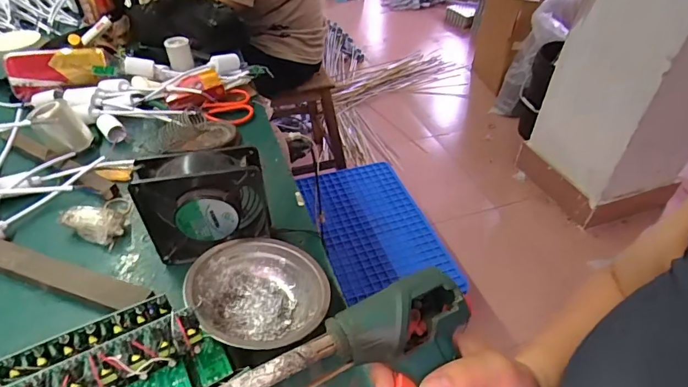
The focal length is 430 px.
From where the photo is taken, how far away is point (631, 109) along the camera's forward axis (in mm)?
1363

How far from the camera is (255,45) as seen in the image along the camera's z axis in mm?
1164

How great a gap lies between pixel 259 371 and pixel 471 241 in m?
1.397

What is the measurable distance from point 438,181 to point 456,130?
381mm

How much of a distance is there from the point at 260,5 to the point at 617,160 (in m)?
1.172

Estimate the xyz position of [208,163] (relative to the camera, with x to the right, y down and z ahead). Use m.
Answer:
(-0.132, -0.029, 0.420)

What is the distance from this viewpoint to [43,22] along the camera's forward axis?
0.960 meters

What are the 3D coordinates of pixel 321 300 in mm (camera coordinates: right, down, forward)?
(-21, 100, 404)

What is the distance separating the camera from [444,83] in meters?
2.399

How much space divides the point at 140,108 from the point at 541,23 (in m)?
1.762

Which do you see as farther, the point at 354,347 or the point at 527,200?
the point at 527,200

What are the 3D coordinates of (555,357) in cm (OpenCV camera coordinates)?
(16.3, 12.6, 33.2)

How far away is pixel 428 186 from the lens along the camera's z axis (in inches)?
68.21

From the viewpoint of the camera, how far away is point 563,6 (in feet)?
5.982

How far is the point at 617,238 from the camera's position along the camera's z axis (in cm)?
151.8

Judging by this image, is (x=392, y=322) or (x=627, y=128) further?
(x=627, y=128)

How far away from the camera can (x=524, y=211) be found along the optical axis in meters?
1.614

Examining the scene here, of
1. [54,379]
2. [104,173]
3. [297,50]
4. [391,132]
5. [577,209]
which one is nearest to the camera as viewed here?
[54,379]

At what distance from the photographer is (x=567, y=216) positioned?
1.586 metres

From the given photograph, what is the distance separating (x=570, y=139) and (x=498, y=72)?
0.728 meters

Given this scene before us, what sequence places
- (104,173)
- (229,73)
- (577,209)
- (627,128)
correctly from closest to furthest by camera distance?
(104,173) < (229,73) < (627,128) < (577,209)

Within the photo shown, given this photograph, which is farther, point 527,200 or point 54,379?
point 527,200

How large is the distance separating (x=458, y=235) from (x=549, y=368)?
1275 mm
